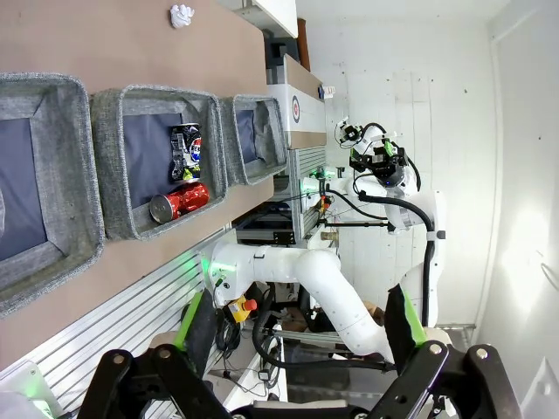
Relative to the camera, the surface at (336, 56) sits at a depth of 10 ft.
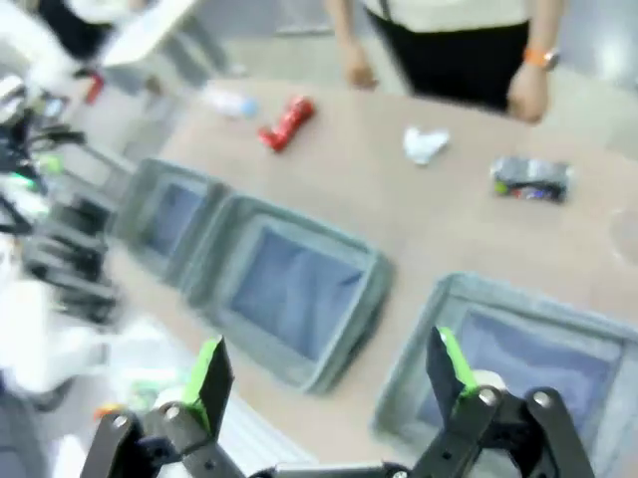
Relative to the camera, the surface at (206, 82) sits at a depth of 8 ft.
